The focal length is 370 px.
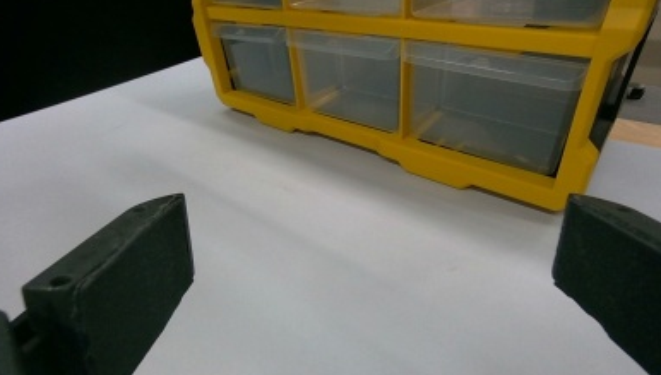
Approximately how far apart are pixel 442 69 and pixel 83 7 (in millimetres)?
1148

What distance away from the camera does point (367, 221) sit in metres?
0.265

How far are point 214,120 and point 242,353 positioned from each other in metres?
0.310

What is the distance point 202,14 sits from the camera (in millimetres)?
394

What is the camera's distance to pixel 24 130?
0.468 m

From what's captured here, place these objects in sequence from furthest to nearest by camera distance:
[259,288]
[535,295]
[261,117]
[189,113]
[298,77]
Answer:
1. [189,113]
2. [261,117]
3. [298,77]
4. [259,288]
5. [535,295]

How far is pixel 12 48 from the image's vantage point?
94.1 centimetres

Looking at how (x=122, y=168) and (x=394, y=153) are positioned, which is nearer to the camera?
(x=394, y=153)

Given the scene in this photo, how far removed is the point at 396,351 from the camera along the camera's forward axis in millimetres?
184

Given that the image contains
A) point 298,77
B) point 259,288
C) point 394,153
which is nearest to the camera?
point 259,288

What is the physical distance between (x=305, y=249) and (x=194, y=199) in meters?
0.120

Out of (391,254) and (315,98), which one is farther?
(315,98)

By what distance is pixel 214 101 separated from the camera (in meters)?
0.488

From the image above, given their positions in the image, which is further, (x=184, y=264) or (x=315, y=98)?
(x=315, y=98)

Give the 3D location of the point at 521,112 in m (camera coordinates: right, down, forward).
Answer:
(0.125, -0.049, 0.239)

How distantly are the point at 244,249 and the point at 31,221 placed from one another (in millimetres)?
194

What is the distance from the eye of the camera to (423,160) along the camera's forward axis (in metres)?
0.290

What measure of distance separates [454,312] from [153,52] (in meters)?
1.279

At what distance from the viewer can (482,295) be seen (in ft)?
0.670

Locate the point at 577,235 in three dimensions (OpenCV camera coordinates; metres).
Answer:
(0.055, 0.011, 0.082)

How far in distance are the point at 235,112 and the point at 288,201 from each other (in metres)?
0.205

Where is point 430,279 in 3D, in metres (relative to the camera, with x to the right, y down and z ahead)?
(0.059, 0.054, 0.217)

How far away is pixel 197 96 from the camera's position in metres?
0.511
